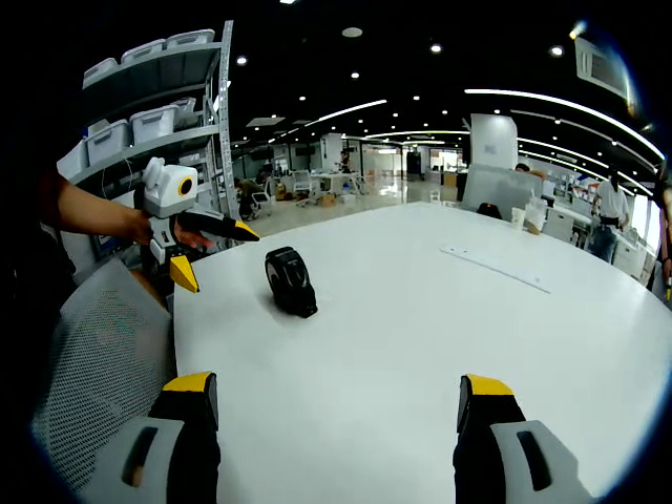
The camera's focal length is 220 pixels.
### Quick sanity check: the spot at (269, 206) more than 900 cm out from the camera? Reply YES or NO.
NO

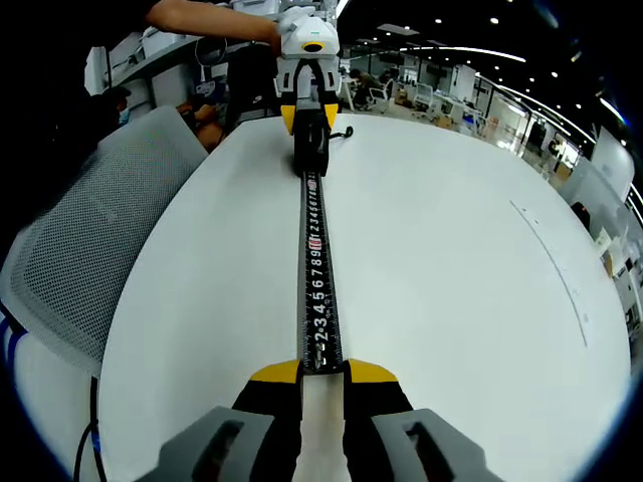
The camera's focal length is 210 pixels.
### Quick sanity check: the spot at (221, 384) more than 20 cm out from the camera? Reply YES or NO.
NO

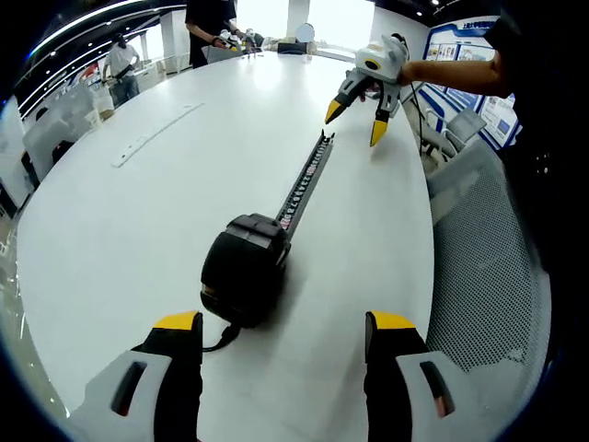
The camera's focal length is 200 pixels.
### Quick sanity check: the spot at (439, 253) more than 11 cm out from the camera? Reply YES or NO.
YES

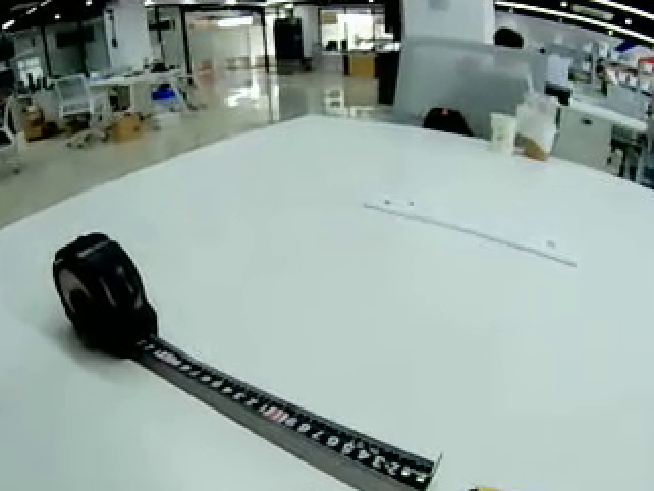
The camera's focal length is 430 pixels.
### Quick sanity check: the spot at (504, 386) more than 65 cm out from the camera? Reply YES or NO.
NO

